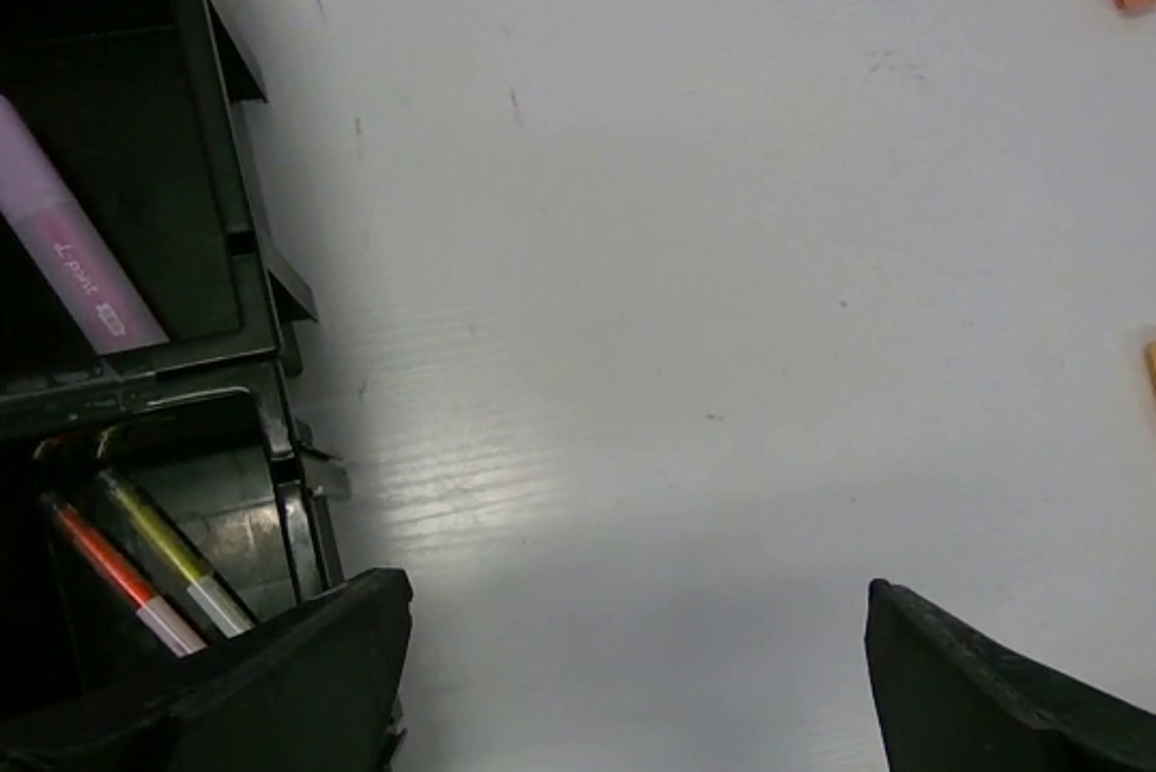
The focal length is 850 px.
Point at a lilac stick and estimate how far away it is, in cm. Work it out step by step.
Location: (65, 224)
Edge pixels: (27, 248), (82, 211)
Apparent size = √((82 - 27)² + (248 - 211)²) = 66 px
Physical size ≈ 2.3 cm
Depth = focal length · physical size / apparent size = 850 · 2.3 / 66 = 29.6 cm
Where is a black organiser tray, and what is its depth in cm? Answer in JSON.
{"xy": [280, 431], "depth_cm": 25.3}
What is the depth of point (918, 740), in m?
0.12
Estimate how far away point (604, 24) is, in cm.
35.7
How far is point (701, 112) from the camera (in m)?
0.36
